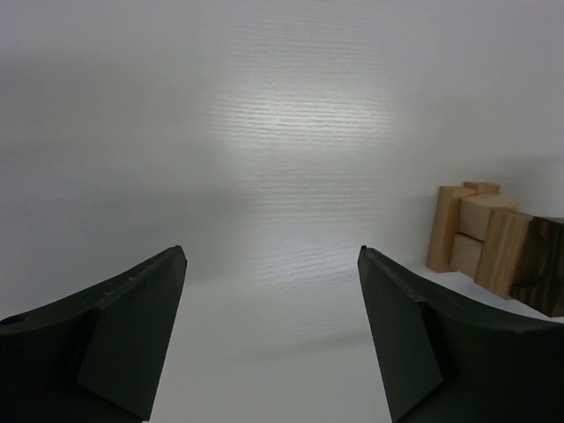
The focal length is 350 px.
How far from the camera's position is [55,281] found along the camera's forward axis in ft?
0.723

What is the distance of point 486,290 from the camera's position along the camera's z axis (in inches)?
13.38

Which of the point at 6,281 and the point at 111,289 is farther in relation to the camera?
the point at 6,281

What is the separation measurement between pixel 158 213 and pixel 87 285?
0.218ft

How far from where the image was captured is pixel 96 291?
95 millimetres

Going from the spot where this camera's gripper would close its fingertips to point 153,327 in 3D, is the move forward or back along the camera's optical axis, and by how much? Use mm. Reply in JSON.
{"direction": "back", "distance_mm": 34}

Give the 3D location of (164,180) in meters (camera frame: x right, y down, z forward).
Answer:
(-0.079, -0.021, 0.224)

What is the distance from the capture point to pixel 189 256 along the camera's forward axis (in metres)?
0.242

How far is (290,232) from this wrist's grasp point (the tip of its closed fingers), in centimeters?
11.2

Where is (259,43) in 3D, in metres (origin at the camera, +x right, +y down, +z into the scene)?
(-0.016, -0.107, 0.219)

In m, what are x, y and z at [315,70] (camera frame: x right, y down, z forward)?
(0.020, -0.096, 0.234)

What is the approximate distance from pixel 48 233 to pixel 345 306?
0.225 m

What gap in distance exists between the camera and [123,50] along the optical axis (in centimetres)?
19.9

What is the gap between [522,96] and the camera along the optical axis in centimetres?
29.2

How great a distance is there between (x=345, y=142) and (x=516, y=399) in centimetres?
21.6

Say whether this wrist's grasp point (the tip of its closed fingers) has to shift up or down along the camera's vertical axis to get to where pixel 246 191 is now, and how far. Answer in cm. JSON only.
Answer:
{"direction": "up", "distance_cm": 3.3}

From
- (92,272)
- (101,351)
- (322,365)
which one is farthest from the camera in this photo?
(322,365)

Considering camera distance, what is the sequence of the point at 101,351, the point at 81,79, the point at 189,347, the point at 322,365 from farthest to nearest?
1. the point at 322,365
2. the point at 189,347
3. the point at 81,79
4. the point at 101,351

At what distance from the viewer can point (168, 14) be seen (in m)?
0.201

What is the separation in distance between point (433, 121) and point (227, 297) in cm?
21.1

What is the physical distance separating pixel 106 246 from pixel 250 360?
0.473 ft

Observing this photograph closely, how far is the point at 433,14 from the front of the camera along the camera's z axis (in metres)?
0.249

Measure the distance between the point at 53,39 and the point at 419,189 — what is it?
0.880 ft

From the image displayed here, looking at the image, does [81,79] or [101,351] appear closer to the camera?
[101,351]

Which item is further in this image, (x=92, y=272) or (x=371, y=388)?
(x=371, y=388)

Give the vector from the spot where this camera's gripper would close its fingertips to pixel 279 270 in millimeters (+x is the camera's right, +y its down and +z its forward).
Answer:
(3, 27, 117)

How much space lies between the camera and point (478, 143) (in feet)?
0.953
